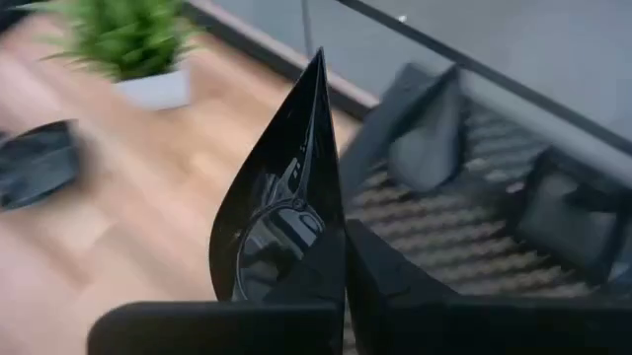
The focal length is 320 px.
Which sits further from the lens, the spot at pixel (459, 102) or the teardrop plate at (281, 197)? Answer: the spot at pixel (459, 102)
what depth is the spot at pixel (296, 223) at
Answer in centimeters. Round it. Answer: about 12 centimeters
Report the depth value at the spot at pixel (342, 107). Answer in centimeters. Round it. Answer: about 38 centimeters
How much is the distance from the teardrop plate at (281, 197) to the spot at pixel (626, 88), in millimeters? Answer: about 1394 millimeters
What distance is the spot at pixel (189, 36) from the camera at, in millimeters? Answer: about 423 millimeters
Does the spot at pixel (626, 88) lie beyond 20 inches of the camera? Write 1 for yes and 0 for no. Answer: 1
